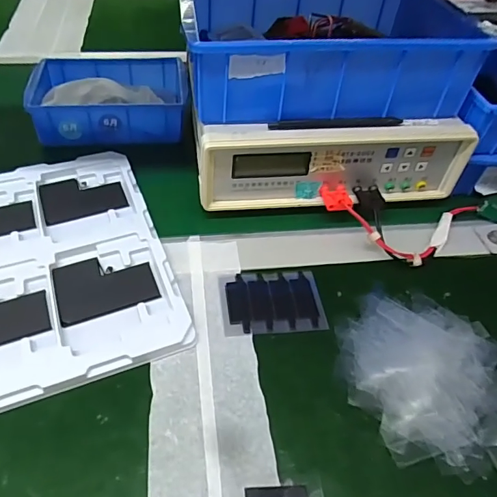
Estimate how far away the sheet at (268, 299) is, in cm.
41.6
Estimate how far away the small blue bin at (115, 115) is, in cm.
59.5
